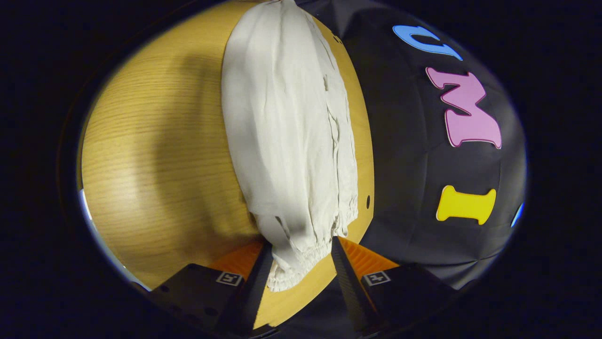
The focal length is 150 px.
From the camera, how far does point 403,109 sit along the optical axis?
0.453 m

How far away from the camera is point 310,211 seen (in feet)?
0.574

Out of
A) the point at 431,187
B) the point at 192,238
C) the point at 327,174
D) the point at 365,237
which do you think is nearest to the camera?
the point at 192,238

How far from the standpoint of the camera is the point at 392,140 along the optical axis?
1.693 feet

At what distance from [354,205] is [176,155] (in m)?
0.339

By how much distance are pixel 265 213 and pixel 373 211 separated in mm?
639

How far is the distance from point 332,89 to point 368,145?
327mm

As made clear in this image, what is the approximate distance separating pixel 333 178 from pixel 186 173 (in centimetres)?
18.1

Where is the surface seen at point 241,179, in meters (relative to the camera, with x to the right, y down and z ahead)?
(-0.047, 0.005, 0.112)

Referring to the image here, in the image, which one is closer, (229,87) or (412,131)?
(229,87)

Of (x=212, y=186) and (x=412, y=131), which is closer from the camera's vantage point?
(x=212, y=186)

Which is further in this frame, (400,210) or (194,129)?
(400,210)

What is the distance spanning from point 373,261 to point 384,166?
57.2 centimetres

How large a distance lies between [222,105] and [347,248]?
17.0cm

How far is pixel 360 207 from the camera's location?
0.414m

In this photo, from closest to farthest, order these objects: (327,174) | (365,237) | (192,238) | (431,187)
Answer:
(192,238) → (327,174) → (431,187) → (365,237)

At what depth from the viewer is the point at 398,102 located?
46.3 cm

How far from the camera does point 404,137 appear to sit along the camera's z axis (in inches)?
18.76

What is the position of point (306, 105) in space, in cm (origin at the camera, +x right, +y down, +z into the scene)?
(0.5, -8.9, 15.8)

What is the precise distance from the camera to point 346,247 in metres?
0.112

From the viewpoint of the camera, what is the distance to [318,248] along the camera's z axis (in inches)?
7.39

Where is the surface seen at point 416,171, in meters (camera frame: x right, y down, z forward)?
(0.442, -0.007, 0.456)

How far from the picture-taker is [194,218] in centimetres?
8.4
